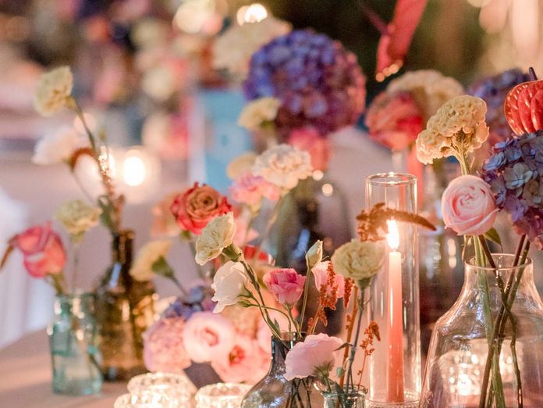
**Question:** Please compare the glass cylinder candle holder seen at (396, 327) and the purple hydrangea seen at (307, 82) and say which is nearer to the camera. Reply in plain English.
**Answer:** Comparing the glass cylinder candle holder seen at (396, 327) with the purple hydrangea seen at (307, 82), the nearer to the camera is the glass cylinder candle holder.

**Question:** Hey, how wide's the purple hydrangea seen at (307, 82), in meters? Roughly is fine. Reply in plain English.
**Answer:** The span of the purple hydrangea seen at (307, 82) from edge to edge is 0.16 meters.

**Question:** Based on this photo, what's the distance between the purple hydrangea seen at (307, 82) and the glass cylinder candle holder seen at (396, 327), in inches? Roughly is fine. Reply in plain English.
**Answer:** In the real scene, the purple hydrangea seen at (307, 82) and the glass cylinder candle holder seen at (396, 327) are separated by 22 inches, point to point.

